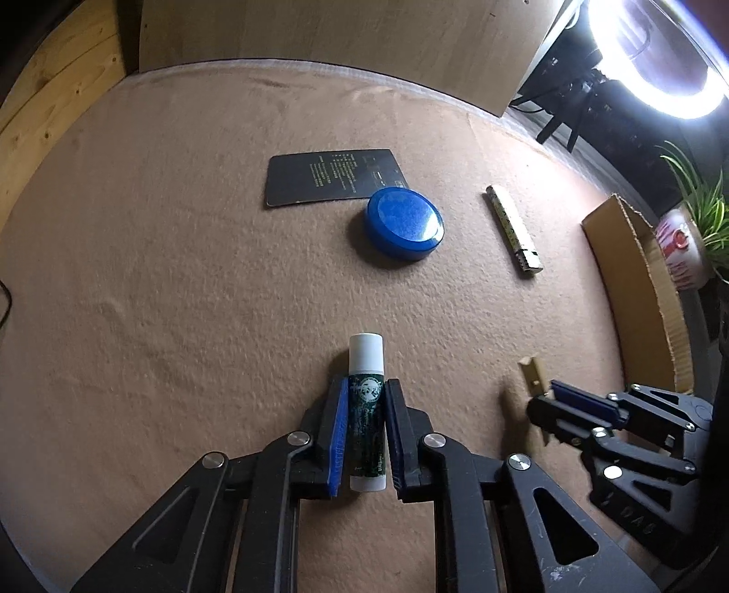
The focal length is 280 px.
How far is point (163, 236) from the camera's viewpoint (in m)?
0.13

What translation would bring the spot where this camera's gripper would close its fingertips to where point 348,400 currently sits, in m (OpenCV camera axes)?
(-0.008, 0.004, -0.013)

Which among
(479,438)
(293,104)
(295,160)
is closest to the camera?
(479,438)

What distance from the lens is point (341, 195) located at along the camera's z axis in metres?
0.17

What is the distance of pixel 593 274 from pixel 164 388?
1.244 feet

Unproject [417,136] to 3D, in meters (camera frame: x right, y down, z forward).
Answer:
(0.047, -0.162, 0.223)

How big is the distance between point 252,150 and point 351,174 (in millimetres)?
77

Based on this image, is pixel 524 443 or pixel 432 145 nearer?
pixel 524 443

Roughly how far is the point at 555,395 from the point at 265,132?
27.7 centimetres

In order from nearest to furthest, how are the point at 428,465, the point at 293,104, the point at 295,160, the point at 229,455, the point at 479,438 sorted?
the point at 428,465 < the point at 229,455 < the point at 479,438 < the point at 295,160 < the point at 293,104

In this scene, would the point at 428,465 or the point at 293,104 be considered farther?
the point at 293,104

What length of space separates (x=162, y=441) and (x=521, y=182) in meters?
0.36

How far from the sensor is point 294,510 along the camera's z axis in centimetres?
5.8

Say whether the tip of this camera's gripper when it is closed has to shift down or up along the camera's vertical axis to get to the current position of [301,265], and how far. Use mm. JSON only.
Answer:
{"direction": "up", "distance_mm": 59}

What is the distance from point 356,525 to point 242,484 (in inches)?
3.00

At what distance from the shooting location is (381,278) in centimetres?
15.8

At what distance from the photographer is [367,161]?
0.622 feet

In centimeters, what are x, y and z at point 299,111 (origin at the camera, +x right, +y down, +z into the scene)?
(-6.0, -17.6, 19.8)

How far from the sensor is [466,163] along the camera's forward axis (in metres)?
0.23

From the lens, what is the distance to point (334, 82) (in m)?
0.23

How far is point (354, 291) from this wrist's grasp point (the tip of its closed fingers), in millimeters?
49

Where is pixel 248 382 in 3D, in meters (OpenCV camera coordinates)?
(-0.055, 0.034, 0.120)

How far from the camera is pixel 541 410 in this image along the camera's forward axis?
13.0 centimetres

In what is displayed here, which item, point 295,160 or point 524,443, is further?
point 295,160

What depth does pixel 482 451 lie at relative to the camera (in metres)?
0.14

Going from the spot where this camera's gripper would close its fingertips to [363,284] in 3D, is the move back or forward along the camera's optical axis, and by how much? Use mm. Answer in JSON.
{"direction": "forward", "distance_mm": 23}

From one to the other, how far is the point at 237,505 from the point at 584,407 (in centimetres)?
17.4
